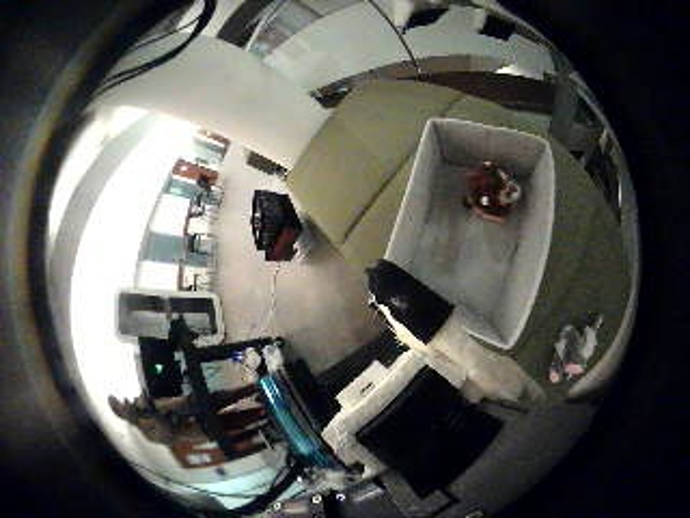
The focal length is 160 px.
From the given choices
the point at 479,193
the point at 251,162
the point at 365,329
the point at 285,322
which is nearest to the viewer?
the point at 479,193

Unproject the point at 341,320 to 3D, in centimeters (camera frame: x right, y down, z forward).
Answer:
(-0.6, 45.6, 108.0)

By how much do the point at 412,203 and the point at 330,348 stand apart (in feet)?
3.794

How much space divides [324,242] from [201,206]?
562.5 cm

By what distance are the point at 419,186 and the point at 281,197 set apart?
1.121 m

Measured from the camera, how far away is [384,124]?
0.490 m

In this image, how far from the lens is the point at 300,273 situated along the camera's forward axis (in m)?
1.395

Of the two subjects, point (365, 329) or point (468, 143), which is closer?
point (468, 143)

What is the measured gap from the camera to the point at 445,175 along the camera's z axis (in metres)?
0.350

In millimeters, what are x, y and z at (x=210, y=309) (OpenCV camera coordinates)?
(-3025, 1249, 2924)

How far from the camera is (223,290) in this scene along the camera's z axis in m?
2.858

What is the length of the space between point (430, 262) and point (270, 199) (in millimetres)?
1049

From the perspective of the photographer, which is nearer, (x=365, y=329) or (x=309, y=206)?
(x=309, y=206)

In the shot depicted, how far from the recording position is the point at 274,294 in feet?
5.281

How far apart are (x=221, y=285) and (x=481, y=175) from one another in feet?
13.560

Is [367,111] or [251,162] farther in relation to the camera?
[251,162]

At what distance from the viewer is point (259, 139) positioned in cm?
79.2

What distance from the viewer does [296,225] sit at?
108.1 centimetres

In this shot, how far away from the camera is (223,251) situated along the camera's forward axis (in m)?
3.128

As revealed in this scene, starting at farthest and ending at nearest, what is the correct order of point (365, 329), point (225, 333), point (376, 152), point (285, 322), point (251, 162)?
point (225, 333), point (251, 162), point (285, 322), point (365, 329), point (376, 152)

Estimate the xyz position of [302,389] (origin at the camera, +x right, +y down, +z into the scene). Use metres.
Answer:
(-0.069, 0.233, 0.224)

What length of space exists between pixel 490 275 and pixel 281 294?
1614mm

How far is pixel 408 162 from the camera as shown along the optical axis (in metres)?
0.429
